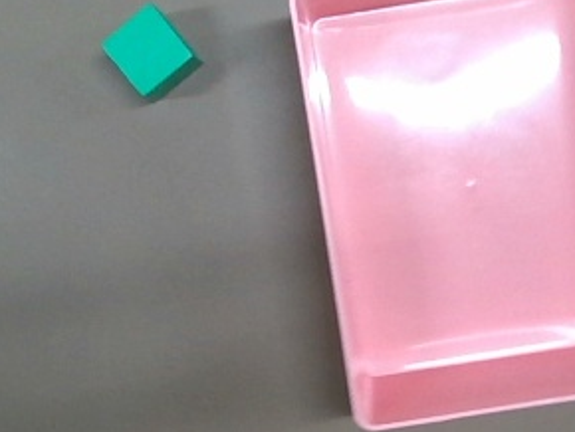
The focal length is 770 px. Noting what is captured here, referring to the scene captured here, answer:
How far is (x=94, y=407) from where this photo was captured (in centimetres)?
66.6

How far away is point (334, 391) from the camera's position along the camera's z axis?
65.1 centimetres

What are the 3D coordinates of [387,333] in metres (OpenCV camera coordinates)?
(0.086, 0.101, 0.646)

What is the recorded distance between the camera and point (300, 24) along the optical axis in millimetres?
563

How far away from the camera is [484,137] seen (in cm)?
62.4

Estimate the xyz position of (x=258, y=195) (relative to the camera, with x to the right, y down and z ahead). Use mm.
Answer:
(-22, -16, 640)

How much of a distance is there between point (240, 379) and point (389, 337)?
133 mm

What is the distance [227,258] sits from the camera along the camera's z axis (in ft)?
2.121

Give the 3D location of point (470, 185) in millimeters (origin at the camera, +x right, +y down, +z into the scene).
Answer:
(151, -25, 629)

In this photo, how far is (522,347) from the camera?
0.638 meters

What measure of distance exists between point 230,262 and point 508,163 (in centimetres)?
24.3

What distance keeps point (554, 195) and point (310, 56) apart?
228 mm

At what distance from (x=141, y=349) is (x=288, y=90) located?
0.250m

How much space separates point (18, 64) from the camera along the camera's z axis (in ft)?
2.107

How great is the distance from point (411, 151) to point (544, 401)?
225mm

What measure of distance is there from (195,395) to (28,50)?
311 millimetres

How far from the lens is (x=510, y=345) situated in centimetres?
63.9

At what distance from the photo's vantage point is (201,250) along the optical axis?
0.647 meters
